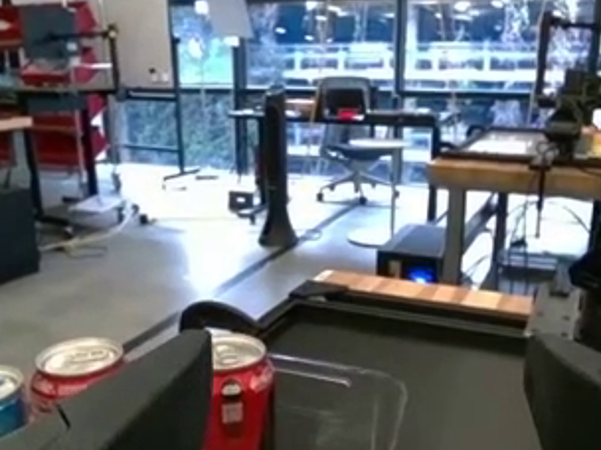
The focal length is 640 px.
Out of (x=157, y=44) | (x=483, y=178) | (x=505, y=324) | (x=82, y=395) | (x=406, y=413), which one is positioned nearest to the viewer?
(x=82, y=395)

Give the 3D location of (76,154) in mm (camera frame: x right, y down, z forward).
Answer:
(-1454, -452, 4204)

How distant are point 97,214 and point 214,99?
4.701 feet

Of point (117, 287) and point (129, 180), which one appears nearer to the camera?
point (117, 287)

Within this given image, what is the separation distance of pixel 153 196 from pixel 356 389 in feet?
14.157

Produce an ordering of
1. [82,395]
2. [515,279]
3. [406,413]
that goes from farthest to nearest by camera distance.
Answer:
[515,279] > [406,413] > [82,395]

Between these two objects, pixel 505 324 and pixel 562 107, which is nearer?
pixel 505 324

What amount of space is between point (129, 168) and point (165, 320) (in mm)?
2738

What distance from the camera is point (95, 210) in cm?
396.4

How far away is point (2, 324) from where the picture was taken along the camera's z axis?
8.908 ft

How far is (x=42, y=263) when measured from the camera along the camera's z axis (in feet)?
11.507

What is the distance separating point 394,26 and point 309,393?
451.2cm

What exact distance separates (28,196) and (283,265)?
1352mm

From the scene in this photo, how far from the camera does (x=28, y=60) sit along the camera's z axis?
4.117 meters

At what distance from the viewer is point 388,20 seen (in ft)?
15.201

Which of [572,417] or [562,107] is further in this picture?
[562,107]

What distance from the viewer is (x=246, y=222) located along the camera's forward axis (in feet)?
13.620

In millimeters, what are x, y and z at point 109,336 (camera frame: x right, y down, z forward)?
(-761, 447, 2555)

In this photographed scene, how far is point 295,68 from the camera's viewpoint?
193.19 inches

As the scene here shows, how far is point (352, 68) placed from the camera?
4758mm

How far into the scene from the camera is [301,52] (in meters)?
4.871

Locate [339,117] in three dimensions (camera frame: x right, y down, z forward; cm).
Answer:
(21.6, -59.7, 359.6)

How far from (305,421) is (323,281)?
1.374ft
